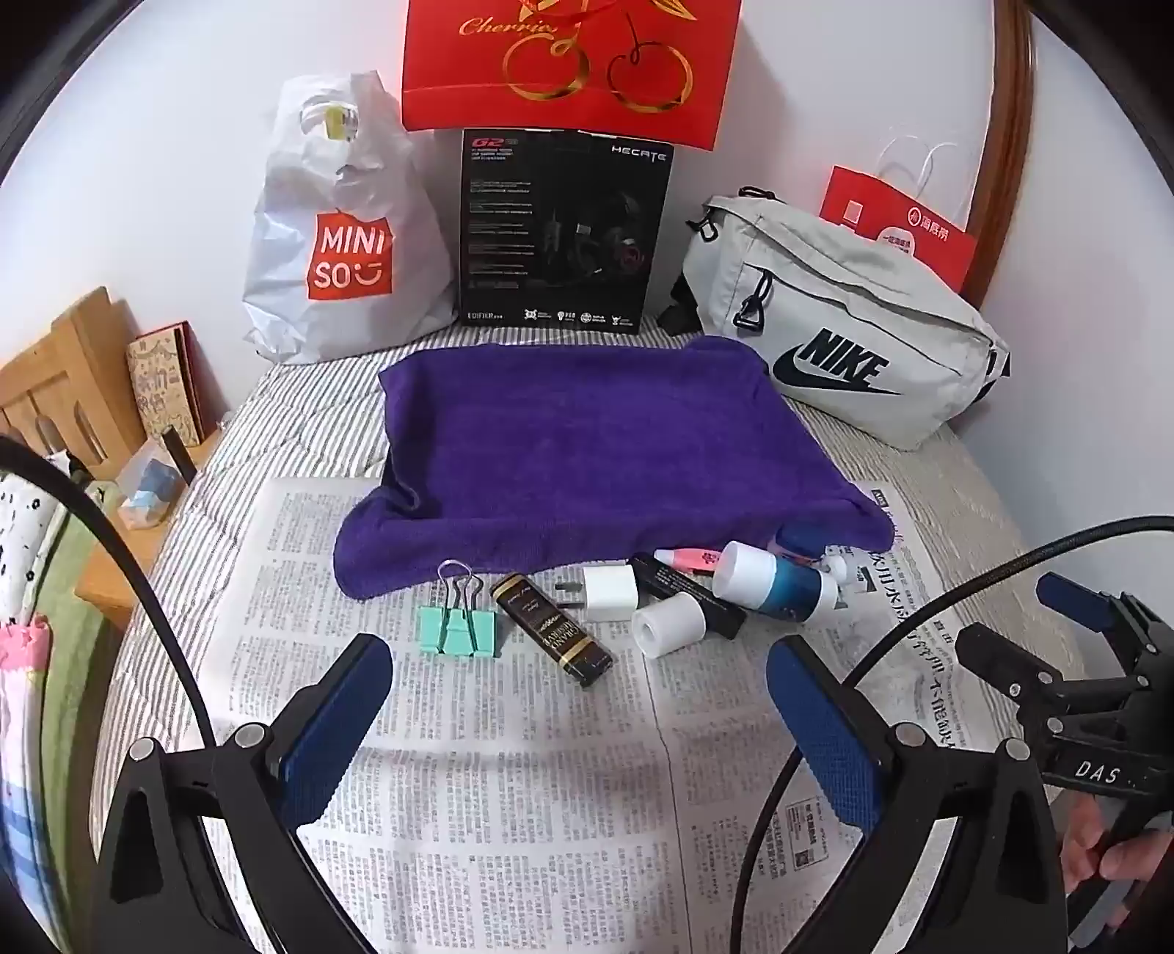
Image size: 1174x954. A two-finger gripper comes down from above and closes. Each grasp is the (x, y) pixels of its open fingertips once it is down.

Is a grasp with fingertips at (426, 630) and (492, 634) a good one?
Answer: No

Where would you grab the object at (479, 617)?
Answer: [[454, 668], [462, 601]]

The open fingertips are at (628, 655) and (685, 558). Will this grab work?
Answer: No

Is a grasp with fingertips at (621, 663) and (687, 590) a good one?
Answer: Yes

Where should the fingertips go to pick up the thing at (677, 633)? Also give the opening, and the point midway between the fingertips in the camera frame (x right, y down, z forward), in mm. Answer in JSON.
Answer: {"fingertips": [[617, 682], [654, 572]], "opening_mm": 77, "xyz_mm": [32, 64, 247]}

